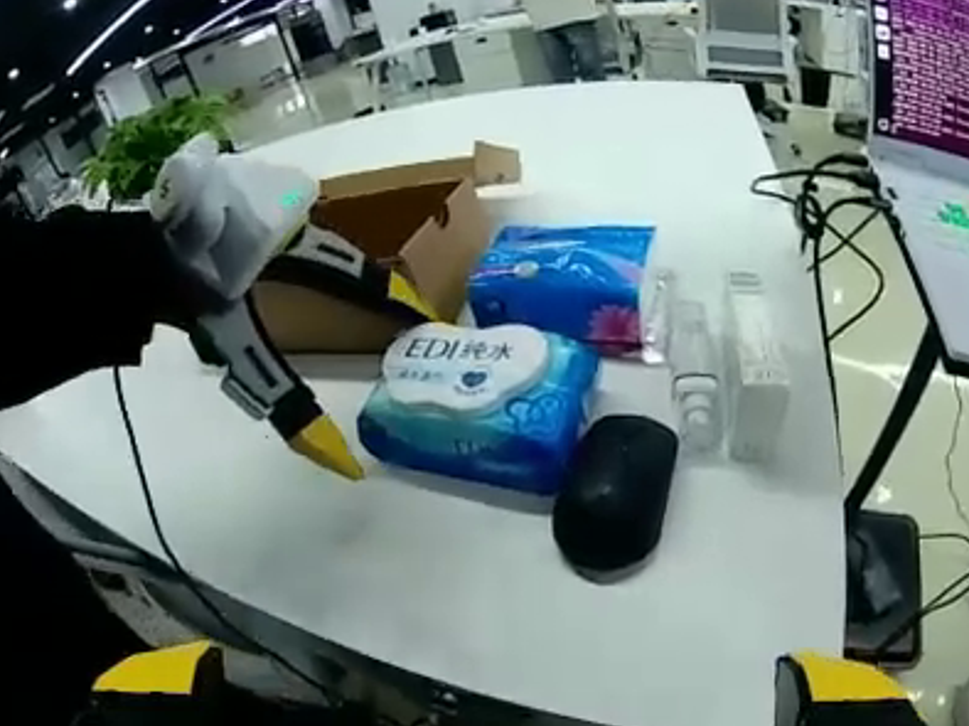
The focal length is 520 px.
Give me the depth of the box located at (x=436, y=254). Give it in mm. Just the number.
407

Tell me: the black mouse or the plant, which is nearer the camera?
black mouse

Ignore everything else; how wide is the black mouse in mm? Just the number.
56

